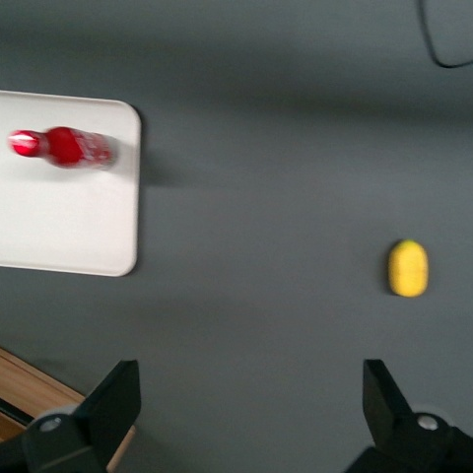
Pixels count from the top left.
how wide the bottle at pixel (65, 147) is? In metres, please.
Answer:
approx. 0.047m
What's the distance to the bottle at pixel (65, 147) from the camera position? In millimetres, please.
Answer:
approx. 448mm
